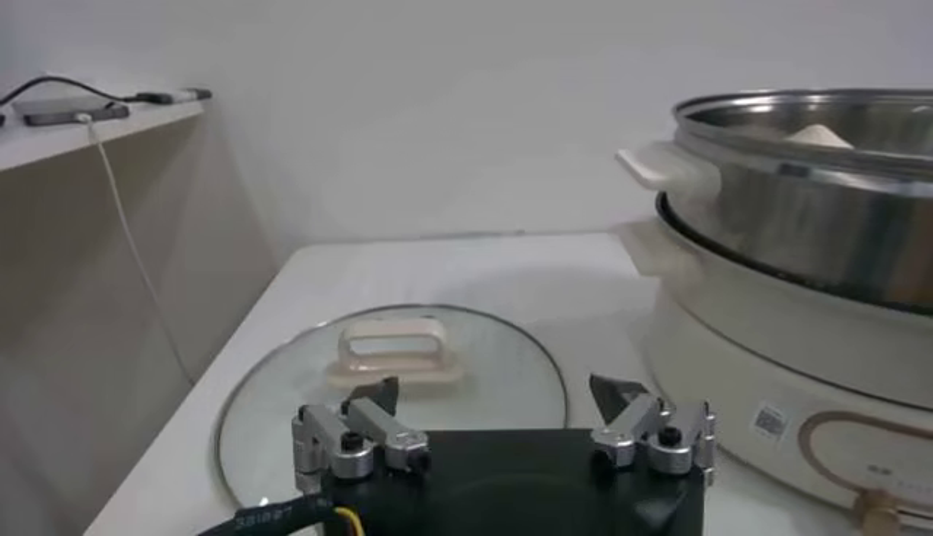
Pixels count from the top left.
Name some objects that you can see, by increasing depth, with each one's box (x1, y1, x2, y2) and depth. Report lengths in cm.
1. stainless steel steamer pot: [620, 89, 933, 315]; 23.1 cm
2. white electric cooker: [622, 218, 933, 527]; 26.4 cm
3. glass pot lid: [214, 304, 569, 505]; 39.2 cm
4. black power bank: [13, 96, 130, 127]; 45.4 cm

